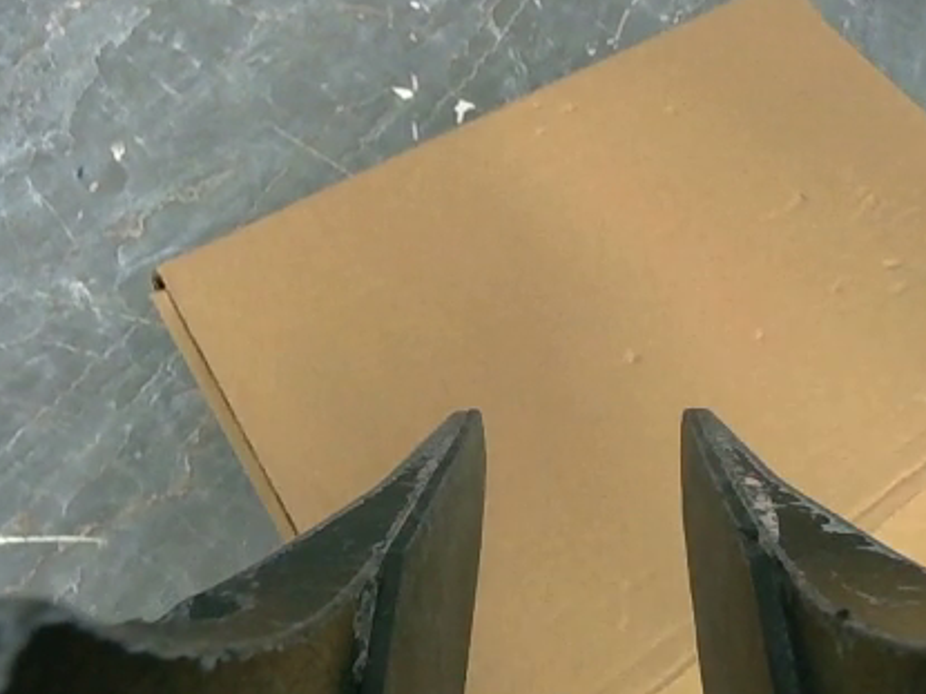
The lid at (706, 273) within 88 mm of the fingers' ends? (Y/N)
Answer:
N.
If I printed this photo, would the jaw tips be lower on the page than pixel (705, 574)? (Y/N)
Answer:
N.
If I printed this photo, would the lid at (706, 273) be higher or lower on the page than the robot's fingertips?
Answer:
Higher.
